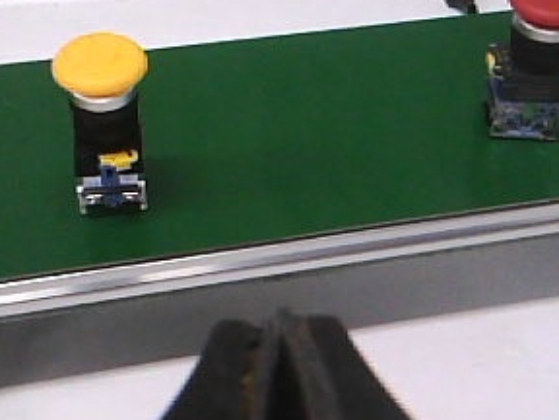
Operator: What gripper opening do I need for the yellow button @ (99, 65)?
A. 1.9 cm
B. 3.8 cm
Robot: B. 3.8 cm
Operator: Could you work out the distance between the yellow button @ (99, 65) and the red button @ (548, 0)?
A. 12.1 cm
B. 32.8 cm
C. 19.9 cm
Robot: C. 19.9 cm
